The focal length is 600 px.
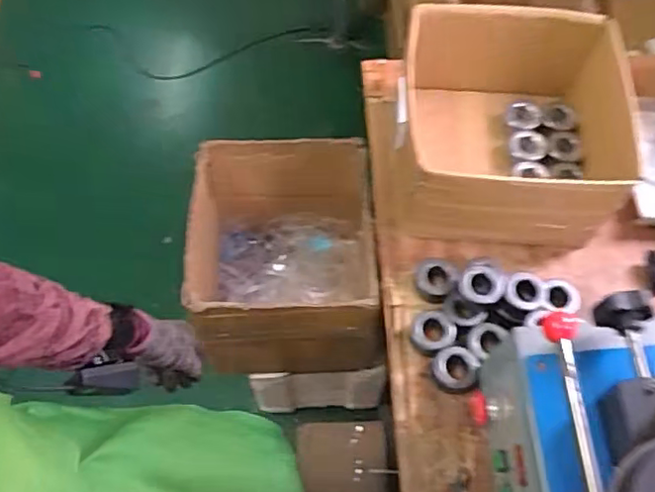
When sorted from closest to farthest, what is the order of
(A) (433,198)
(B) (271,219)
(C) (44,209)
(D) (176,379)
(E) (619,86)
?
(D) (176,379) → (A) (433,198) → (E) (619,86) → (B) (271,219) → (C) (44,209)

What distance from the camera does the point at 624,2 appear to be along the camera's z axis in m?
1.428

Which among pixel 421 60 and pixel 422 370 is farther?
pixel 421 60

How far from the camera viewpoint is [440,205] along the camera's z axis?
858 mm

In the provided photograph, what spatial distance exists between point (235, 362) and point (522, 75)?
2.391 ft

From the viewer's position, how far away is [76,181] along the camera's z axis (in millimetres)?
1915

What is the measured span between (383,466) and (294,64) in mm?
1241

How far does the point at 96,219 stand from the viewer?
6.211 ft

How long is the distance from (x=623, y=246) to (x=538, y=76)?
1.063ft

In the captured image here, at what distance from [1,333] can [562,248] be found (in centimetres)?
80.1

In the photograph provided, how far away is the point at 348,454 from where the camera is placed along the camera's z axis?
1.363 metres

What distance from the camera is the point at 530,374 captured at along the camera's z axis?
0.684 metres

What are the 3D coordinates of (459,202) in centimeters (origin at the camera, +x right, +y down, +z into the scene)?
(18.6, -6.0, 84.4)

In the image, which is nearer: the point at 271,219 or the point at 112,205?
the point at 271,219

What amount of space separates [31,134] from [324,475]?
136.9cm

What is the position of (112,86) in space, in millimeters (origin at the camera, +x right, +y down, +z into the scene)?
(-677, -499, 1958)

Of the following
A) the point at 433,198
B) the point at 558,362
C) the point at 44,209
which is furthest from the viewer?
the point at 44,209

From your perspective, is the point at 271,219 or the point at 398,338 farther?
the point at 271,219

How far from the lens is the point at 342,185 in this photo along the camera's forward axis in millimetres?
1138

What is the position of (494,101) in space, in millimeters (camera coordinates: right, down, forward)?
(300, -258, 1089)

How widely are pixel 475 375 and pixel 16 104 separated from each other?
1695mm

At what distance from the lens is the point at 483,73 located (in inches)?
41.84

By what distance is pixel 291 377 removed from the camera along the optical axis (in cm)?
119.3
